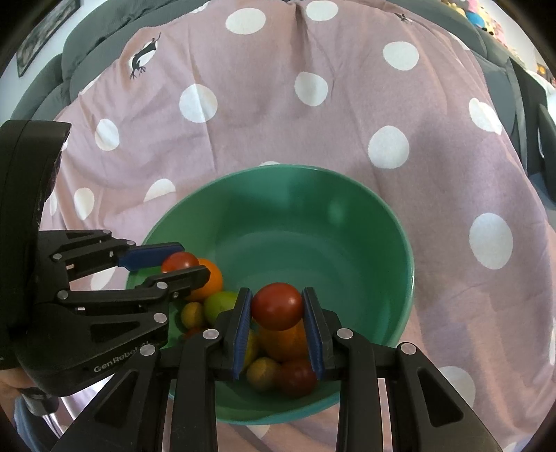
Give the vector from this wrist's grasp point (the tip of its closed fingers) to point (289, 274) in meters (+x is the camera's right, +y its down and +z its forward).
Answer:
(0.011, 0.000, 0.077)

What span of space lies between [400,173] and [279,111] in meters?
0.222

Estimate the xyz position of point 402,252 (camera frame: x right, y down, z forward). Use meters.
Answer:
(0.078, 0.009, 0.118)

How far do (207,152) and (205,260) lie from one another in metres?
0.231

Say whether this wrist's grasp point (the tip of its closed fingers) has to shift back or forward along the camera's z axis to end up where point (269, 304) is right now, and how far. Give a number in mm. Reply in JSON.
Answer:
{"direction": "back", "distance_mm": 22}

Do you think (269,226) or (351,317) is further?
(269,226)

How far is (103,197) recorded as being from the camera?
328 millimetres

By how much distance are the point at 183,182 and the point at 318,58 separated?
34.2 cm

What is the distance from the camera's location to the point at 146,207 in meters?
0.316

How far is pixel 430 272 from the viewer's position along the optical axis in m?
0.195

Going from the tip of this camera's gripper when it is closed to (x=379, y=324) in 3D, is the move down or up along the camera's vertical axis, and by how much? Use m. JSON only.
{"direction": "down", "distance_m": 0.022}

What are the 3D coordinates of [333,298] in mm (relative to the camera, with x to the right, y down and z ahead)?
(49, 54, 179)

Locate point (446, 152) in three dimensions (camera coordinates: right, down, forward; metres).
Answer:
(0.231, -0.117, 0.208)

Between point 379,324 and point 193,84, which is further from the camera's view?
point 193,84

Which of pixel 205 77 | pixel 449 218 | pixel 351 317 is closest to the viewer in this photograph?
pixel 351 317

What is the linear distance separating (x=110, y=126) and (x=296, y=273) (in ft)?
1.390

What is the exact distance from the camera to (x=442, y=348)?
14.0 cm

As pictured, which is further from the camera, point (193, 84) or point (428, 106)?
point (193, 84)

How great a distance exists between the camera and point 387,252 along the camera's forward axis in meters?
0.138

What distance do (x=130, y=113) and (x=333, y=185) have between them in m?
0.371

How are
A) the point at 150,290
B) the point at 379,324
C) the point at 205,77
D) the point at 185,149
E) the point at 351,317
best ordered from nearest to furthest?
the point at 150,290, the point at 379,324, the point at 351,317, the point at 205,77, the point at 185,149

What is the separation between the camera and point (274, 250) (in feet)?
0.738

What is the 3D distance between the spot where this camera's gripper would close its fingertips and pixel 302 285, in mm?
72

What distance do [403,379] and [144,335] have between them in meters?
0.106

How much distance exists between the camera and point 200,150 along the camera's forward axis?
33.6 cm

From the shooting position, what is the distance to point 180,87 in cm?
26.4

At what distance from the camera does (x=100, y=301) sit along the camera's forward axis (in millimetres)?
75
